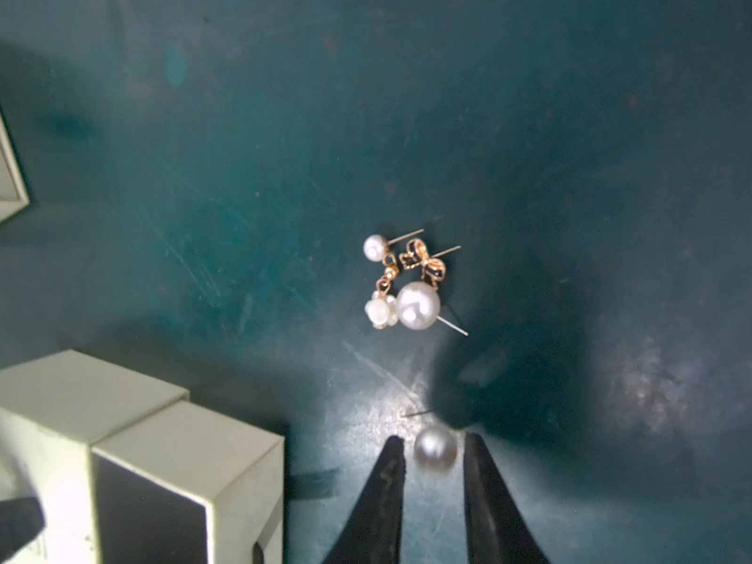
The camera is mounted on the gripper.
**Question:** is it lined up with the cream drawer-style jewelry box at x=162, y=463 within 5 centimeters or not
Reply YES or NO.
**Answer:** NO

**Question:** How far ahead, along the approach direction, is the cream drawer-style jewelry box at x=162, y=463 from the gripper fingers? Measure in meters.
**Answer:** around 0.006 meters

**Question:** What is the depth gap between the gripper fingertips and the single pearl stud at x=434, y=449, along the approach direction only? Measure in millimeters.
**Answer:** around 12 millimeters

